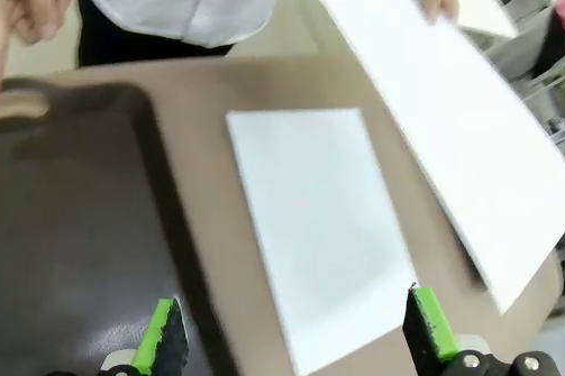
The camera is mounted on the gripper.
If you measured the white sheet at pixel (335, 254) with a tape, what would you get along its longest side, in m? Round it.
I'd put the white sheet at pixel (335, 254) at 0.30 meters.
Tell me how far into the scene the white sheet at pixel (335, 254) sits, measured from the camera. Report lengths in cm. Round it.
It's roughly 46 centimeters from the lens.
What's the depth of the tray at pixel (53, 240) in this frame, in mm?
Looks like 318 millimeters.
